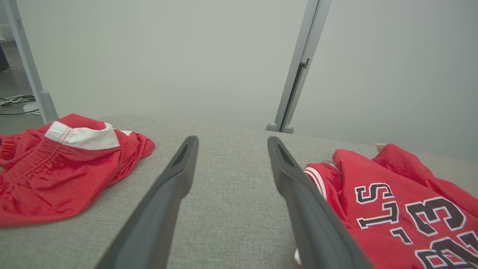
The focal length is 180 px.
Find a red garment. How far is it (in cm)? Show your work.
Position in the image: (67, 159)
Edge pixels: (58, 120), (84, 209)
Size in pixels = sqrt((84 - 58)^2 + (209 - 120)^2) = 93 px
True size: about 10.5 cm
Distance from the camera = focal length * true size / size in pixels = 180 * 10.5 / 93 = 20.3 cm
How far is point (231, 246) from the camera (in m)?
0.195
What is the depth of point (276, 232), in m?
0.214
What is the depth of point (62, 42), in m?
0.643
